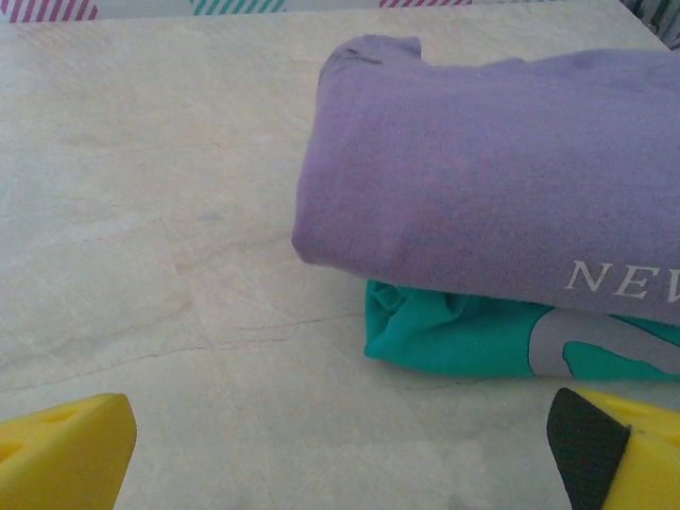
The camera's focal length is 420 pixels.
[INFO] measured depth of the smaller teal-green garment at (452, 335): 14.0 cm
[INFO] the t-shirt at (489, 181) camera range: 11.2 cm
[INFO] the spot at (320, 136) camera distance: 12.7 cm
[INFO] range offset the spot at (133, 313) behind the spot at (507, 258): 6.8 cm
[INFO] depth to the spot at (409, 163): 11.8 cm
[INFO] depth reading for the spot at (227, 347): 17.0 cm
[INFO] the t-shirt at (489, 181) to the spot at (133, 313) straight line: 15.4 cm
